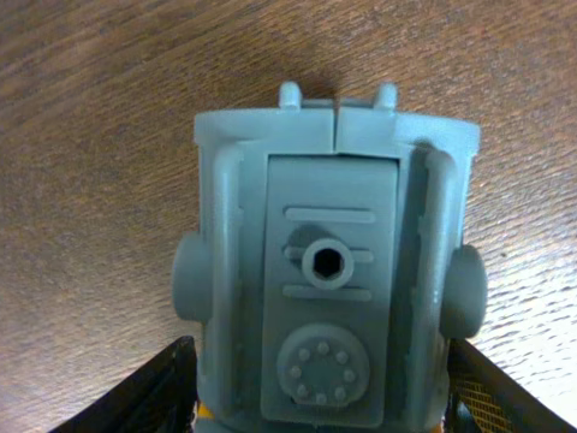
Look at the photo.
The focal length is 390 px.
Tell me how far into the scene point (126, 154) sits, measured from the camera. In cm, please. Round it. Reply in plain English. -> The depth is 12 cm.
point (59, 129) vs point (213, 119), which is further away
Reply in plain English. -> Point (59, 129) is farther.
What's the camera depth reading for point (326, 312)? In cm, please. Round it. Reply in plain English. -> 8 cm.
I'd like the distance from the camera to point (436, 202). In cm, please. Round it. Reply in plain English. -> 7 cm from the camera.
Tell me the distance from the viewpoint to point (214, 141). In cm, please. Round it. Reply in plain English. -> Around 8 cm.
